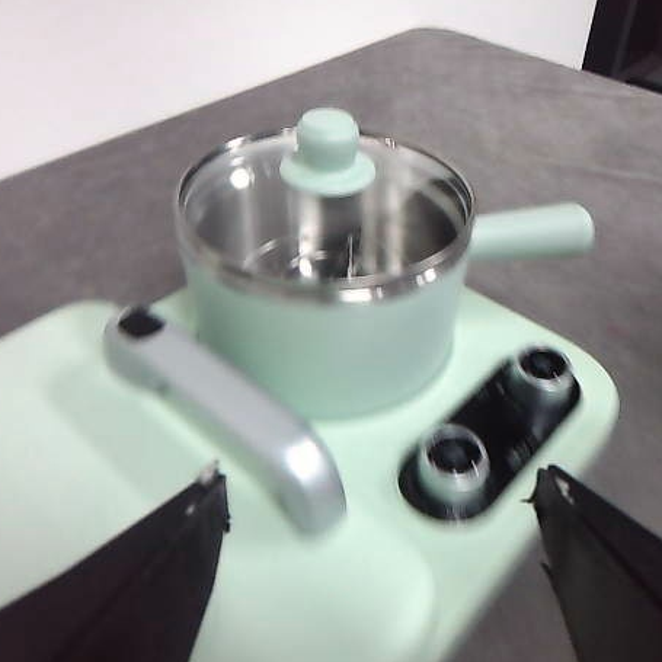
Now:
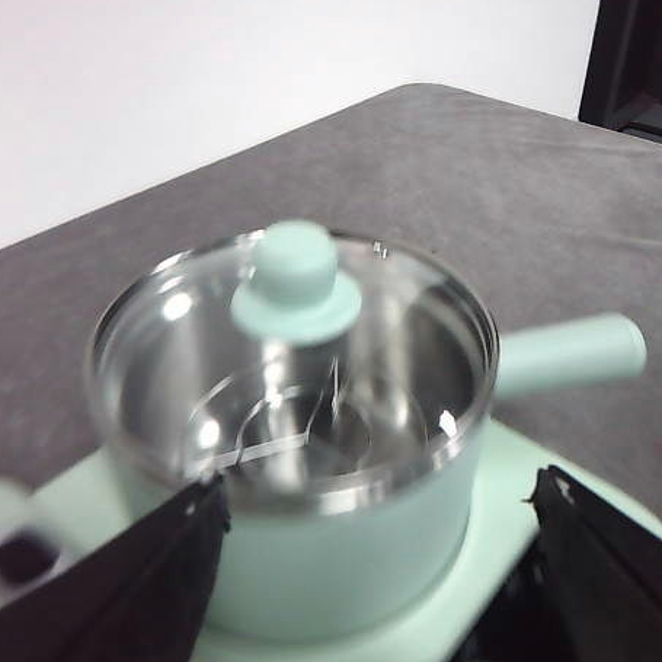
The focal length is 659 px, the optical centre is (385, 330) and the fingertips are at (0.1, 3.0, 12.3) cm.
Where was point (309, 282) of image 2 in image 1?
[338, 150]
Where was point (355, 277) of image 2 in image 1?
[371, 156]
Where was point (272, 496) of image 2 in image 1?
[306, 289]
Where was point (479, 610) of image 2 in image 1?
[456, 409]
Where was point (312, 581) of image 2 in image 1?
[332, 360]
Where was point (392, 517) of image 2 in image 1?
[389, 312]
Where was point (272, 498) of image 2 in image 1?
[306, 290]
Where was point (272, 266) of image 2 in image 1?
[312, 136]
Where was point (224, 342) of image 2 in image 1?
[271, 214]
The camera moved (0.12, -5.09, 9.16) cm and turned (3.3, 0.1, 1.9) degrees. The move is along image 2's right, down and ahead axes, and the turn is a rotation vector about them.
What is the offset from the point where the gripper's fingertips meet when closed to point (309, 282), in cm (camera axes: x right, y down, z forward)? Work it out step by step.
Same point in image 1: (338, 150)
Lens distortion: small
Corrected for the turn = (338, 150) rotated by (-3.3, -0.1, -1.9) degrees = (332, 192)
Parallax in y = 192 - 282 = -90 px
Pixels from centre = 192 - 330 = -138 px
Depth = (focal length · move down - pixels from centre · move ahead) / parallax = (659 · (-5.09) - (-138) · 9.16) / (-90) = (-3354.31 - (-1264.08)) / (-90) = -2090.23 / (-90) = 23.2 cm
Right of the camera = (x - centre x) · depth / focal length = (309 - 385) · 23.2 / 659 = -2.7 cm
Down from the camera = (y - centre y) · depth / focal length = (282 - 330) · 23.2 / 659 = -1.7 cm
Offset = (right, down, depth) - fingertips = (-2.7, -1.7, 23.2) - (0.1, 3.0, 12.3) = (-2.8, -4.7, 10.9) cm
Would closing now pinch that exact spot? no
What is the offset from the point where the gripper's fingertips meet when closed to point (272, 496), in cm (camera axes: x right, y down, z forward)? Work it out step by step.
Same point in image 1: (306, 289)
Lens distortion: small
Corrected for the turn = (306, 289) rotated by (-3.3, -0.1, -1.9) degrees = (304, 330)
Parallax in y = 330 - 496 = -166 px
Pixels from centre = 330 - 330 = 0 px
Depth = (focal length · move down - pixels from centre · move ahead) / parallax = (659 · (-5.09) - 0 · 9.16) / (-166) = (-3354.31 - 0) / (-166) = -3354.31 / (-166) = 20.2 cm
Right of the camera = (x - centre x) · depth / focal length = (272 - 385) · 20.2 / 659 = -3.5 cm
Down from the camera = (y - centre y) · depth / focal length = (496 - 330) · 20.2 / 659 = 5.1 cm
Offset = (right, down, depth) - fingertips = (-3.5, 5.1, 20.2) - (0.1, 3.0, 12.3) = (-3.6, 2.1, 7.9) cm
Would closing now pinch that exact spot? no
